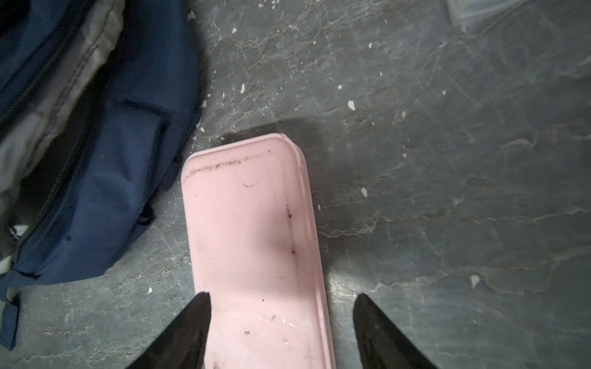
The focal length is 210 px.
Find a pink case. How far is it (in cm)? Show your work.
Pixel: (247, 197)
Edge pixels: (192, 266), (318, 249)
Apparent span = √((318 - 192)² + (266 - 249)²) = 127 px
Real span ≈ 8.8 cm
Depth = focal length × real span / apparent span = 210 × 8.8 / 127 = 14.6 cm
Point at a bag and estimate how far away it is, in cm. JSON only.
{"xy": [124, 139], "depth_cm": 14.9}
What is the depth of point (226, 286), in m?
0.139
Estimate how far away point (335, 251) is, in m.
0.147
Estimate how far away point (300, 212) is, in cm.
12.5
